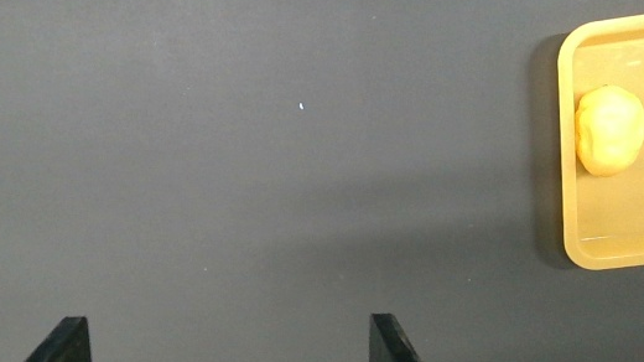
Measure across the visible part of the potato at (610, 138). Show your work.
Actual span ~ 9.1 cm
Edge pixels: (610, 84), (610, 175)
Span in the image = 175 - 84 = 91 px
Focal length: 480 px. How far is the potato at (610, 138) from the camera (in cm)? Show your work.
Depth = focal length * actual span / span in the image = 480 * 9.1 / 91 = 48.0 cm
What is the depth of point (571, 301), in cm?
55.1
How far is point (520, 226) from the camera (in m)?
0.540
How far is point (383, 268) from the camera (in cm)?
55.4
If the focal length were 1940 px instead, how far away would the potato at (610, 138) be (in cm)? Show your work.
Depth = focal length * actual span / span in the image = 1940 * 9.1 / 91 = 194.0 cm
